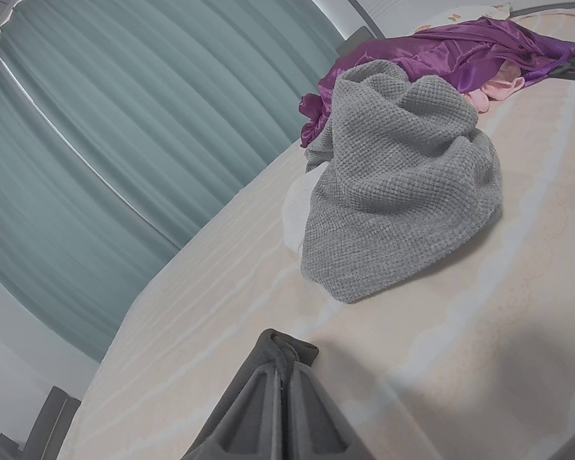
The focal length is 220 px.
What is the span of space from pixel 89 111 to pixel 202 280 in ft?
4.61

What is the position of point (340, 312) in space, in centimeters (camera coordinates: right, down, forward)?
(3.8, 5.8, 15.1)

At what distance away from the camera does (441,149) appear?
125mm

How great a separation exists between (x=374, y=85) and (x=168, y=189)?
1350 millimetres

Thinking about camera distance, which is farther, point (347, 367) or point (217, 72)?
point (217, 72)

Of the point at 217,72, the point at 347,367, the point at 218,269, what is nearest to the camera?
the point at 347,367

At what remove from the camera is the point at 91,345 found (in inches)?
58.63

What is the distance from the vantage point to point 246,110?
1205 mm

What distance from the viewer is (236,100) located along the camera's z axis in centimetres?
117.5

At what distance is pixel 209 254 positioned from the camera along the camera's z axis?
55.4 centimetres

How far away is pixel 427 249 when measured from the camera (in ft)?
0.37

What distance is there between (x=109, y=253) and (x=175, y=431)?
1.61m

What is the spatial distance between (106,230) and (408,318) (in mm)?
1705

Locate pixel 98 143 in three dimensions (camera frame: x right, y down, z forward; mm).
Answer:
(-1127, -551, 1058)

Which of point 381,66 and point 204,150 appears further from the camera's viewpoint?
point 204,150

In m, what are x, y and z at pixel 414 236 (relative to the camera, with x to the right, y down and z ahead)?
(0.073, 0.003, 0.120)

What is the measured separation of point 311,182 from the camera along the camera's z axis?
10.53 inches

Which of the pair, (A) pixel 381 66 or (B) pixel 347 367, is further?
(A) pixel 381 66

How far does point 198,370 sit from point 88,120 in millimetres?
1579

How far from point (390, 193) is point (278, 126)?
4.224 feet

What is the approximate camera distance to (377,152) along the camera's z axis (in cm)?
14.5

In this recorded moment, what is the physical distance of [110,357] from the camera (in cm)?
59.5

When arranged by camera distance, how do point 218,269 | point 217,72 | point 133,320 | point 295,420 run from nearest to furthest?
point 295,420, point 218,269, point 133,320, point 217,72
